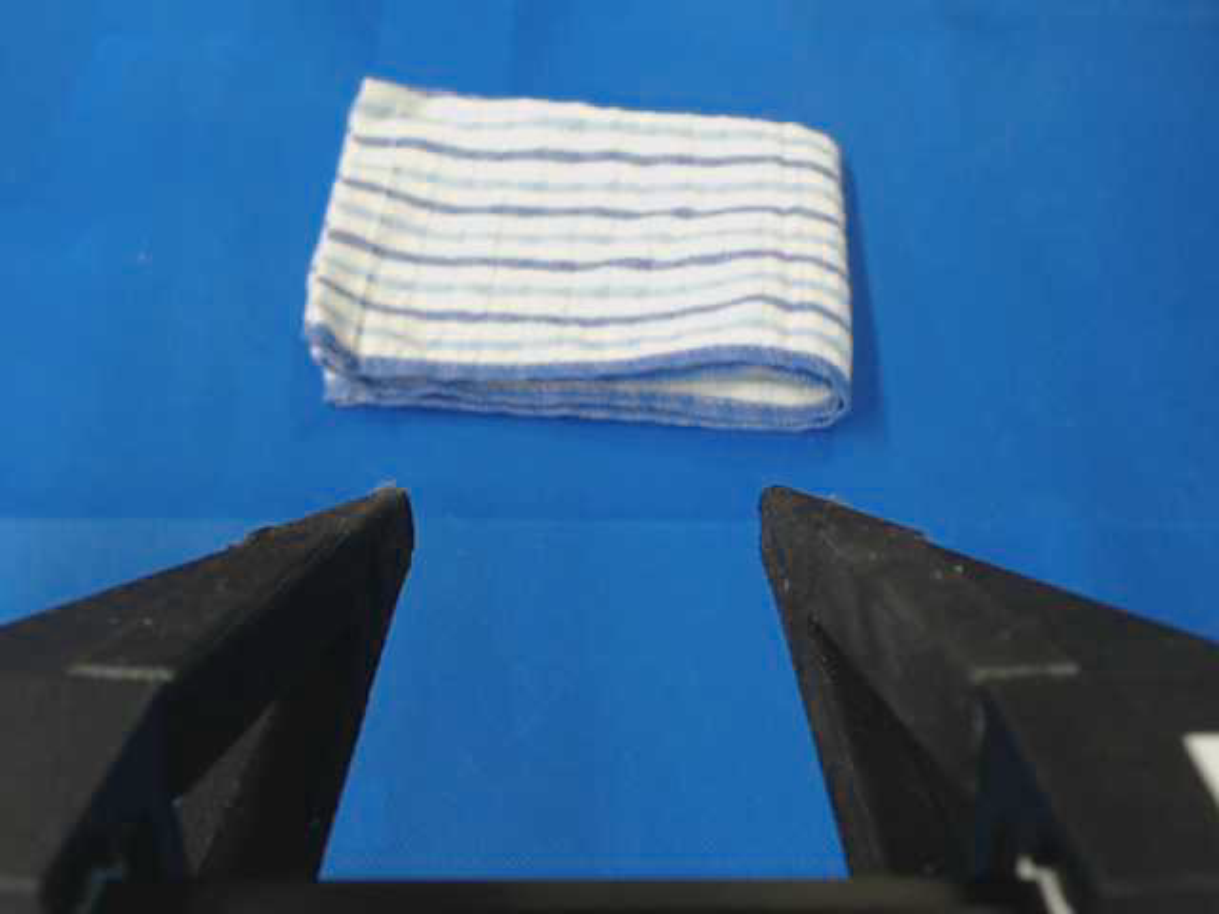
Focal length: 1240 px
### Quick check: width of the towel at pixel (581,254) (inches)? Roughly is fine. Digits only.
7

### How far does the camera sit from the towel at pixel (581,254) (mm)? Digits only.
422

